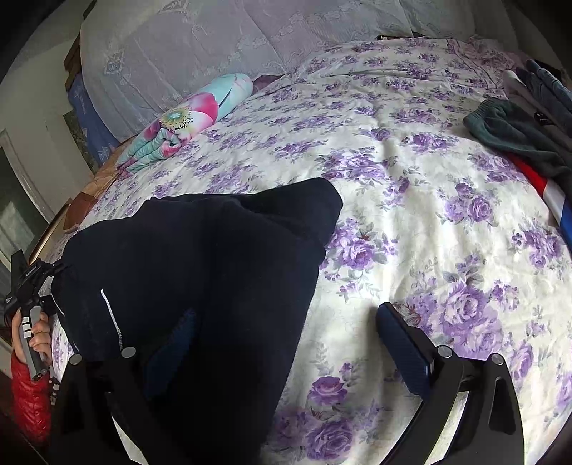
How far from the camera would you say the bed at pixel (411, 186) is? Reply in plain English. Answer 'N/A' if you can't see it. Roughly 15.2 centimeters from the viewpoint.
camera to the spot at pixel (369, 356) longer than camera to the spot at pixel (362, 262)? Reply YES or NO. NO
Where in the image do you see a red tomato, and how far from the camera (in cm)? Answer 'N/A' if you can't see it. N/A
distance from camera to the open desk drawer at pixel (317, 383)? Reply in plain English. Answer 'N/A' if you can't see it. N/A
